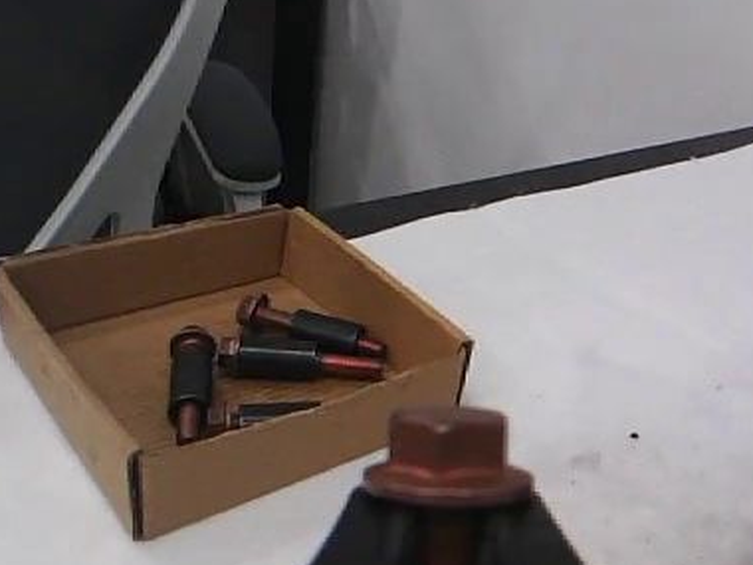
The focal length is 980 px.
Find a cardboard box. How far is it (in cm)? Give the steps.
Pixel: (92, 314)
Edges: (51, 411), (389, 275)
Span in the image = √((389 - 51)² + (411 - 275)²) = 364 px
True span ≈ 16.1 cm
Distance from the camera = focal length · true span / span in the image = 980 · 16.1 / 364 = 43.3 cm
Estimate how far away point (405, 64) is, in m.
1.310
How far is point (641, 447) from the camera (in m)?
0.437
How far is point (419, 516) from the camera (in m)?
0.109
